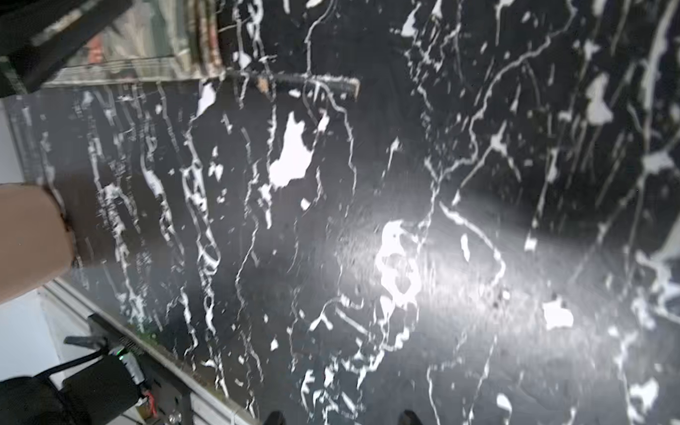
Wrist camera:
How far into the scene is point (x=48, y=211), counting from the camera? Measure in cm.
39.4
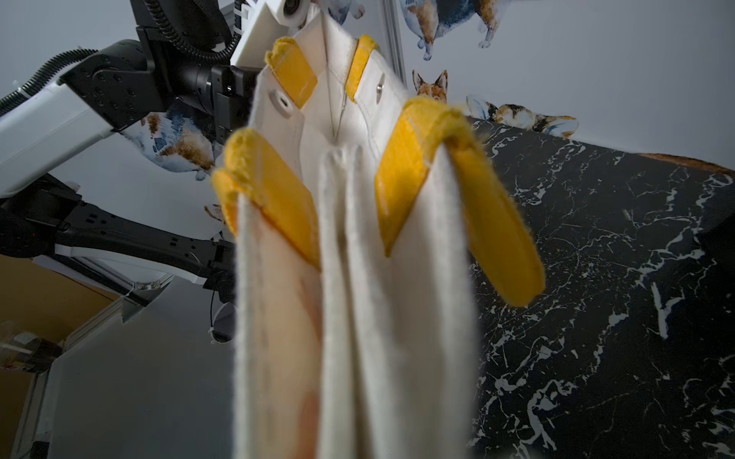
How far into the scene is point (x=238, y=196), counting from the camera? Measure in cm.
7.4
